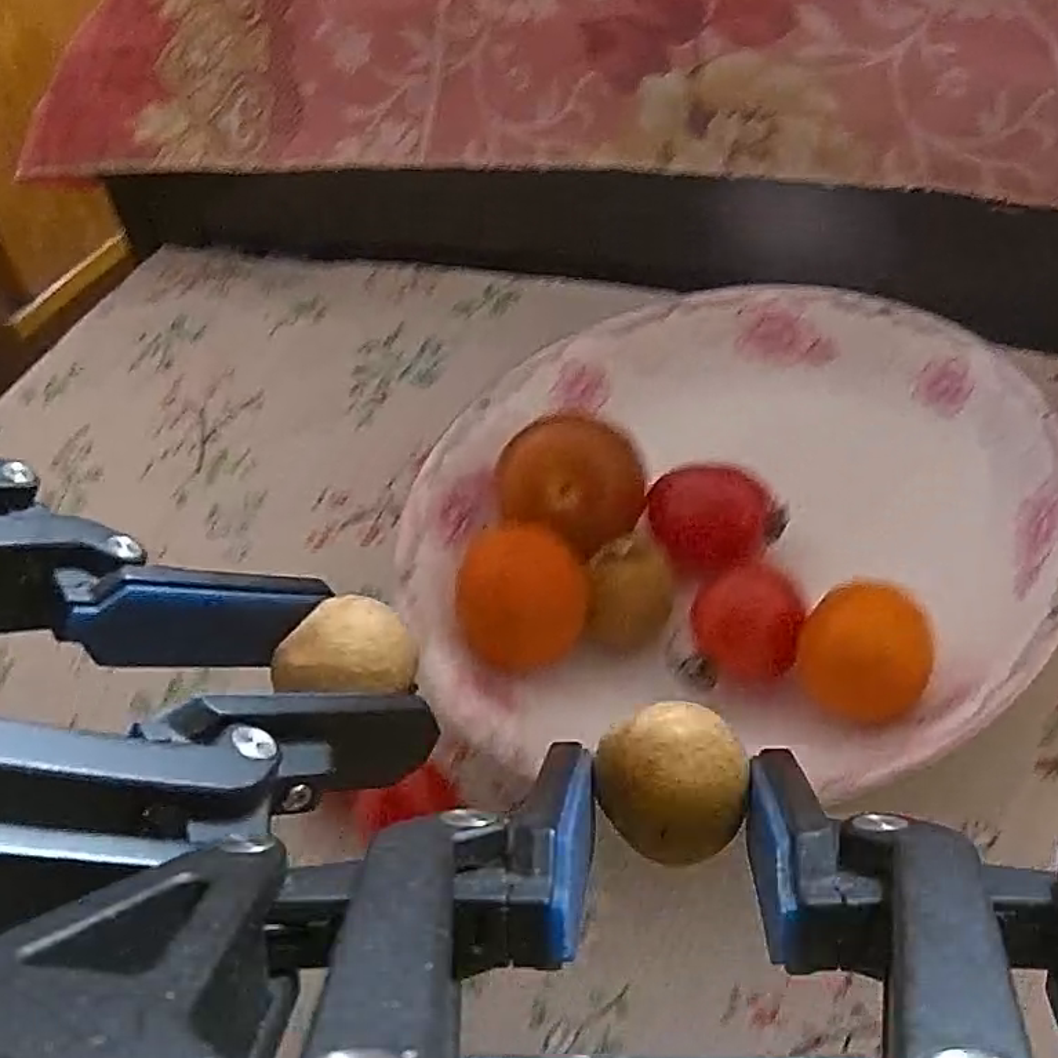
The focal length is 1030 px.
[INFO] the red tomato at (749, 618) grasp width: 1 inch.
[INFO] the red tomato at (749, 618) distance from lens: 9 inches.
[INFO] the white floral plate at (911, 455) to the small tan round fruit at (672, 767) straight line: 7 inches.
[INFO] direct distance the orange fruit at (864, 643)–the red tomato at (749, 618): 1 inch.
